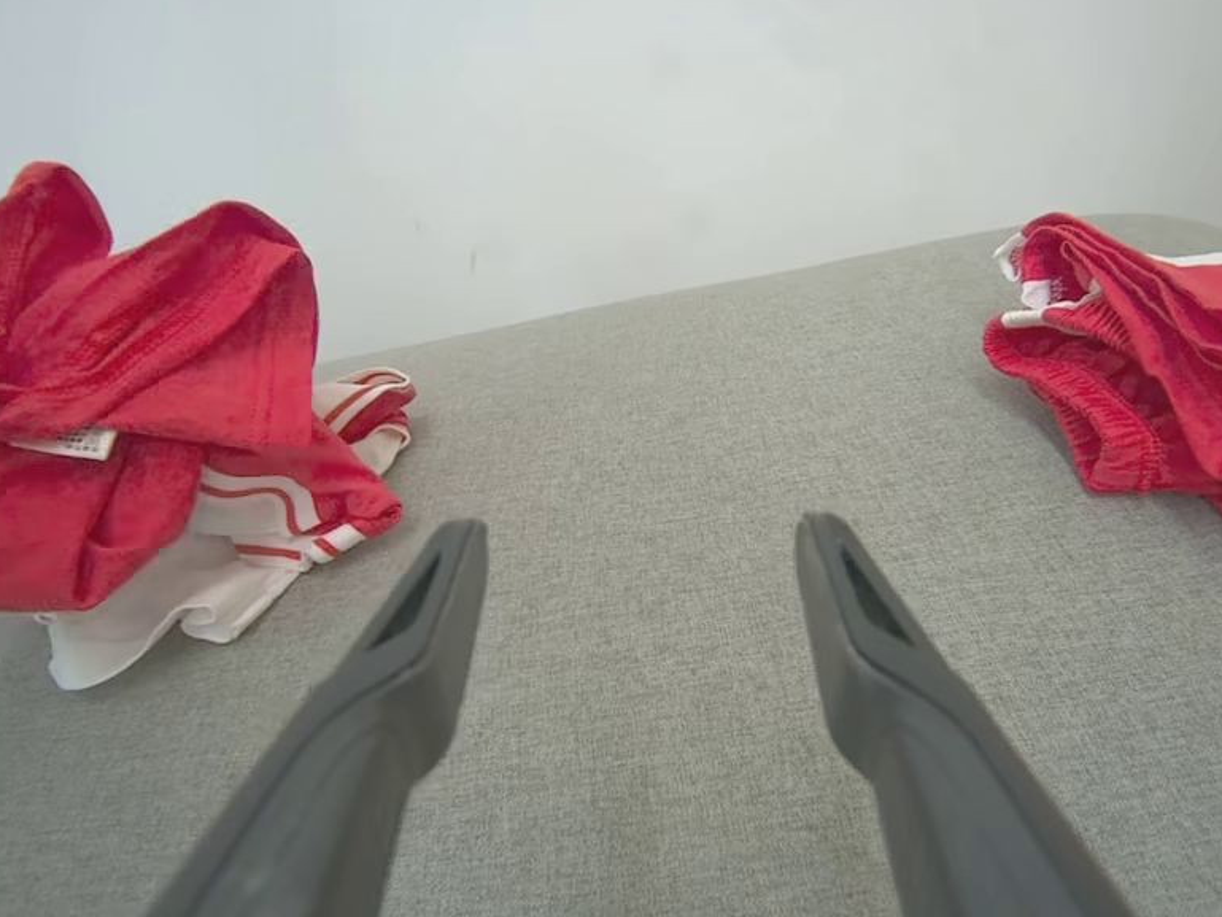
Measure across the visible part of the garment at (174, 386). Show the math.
Actual span ≈ 14.1 cm
Edge pixels: (38, 620), (273, 218)
Apparent span = √((273 − 38)² + (620 − 218)²) = 466 px
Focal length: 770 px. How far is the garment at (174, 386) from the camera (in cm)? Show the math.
Depth = focal length × actual span ÷ apparent span = 770 × 14.1 ÷ 466 = 23.3 cm
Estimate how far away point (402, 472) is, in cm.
32.5
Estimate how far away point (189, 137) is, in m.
0.552
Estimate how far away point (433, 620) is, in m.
0.087
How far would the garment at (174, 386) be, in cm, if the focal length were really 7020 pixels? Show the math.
Depth = focal length × actual span ÷ apparent span = 7020 × 14.1 ÷ 466 = 212.4 cm
